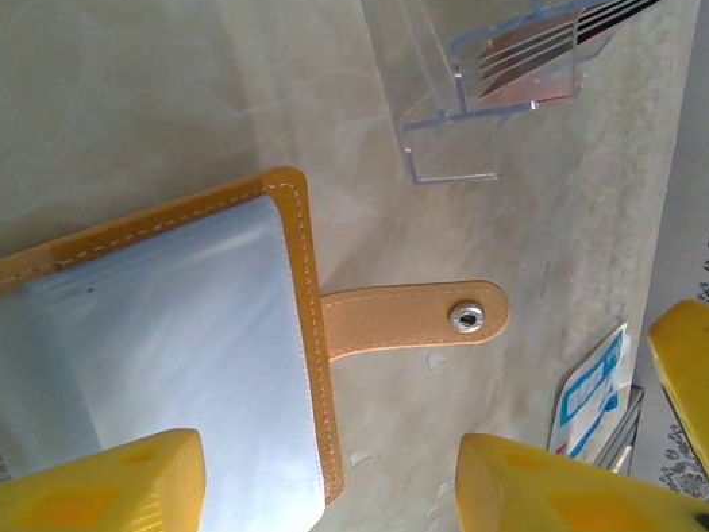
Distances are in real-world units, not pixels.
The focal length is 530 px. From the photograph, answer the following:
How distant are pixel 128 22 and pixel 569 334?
33.3 centimetres

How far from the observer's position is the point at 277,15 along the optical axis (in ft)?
0.394

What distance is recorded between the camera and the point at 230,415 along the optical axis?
0.121 meters

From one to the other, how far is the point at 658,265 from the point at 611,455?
0.718 ft

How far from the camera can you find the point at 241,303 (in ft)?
0.383

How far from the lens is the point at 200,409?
0.374ft

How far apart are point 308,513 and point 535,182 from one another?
0.613 ft

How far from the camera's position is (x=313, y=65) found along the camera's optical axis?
0.433 feet

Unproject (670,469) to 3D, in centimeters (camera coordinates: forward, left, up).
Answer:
(65.6, -38.1, -24.5)

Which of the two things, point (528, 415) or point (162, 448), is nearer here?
point (162, 448)

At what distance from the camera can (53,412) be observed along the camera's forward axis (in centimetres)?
8.8

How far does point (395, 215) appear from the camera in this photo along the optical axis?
0.172 m

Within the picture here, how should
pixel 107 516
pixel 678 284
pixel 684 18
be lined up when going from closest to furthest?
pixel 107 516 → pixel 684 18 → pixel 678 284

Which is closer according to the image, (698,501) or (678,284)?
(698,501)

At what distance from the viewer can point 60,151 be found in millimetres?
89

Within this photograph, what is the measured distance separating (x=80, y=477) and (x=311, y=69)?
102 millimetres

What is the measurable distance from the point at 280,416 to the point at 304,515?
3.7cm

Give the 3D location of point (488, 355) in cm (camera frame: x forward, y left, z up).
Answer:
(25.7, -6.3, -4.3)

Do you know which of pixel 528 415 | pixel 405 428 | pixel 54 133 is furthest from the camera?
pixel 528 415

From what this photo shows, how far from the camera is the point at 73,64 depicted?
0.088 metres

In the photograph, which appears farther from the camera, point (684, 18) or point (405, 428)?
point (684, 18)

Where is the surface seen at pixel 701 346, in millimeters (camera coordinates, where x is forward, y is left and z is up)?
(157, -100, -23)

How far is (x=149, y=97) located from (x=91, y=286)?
0.038 m
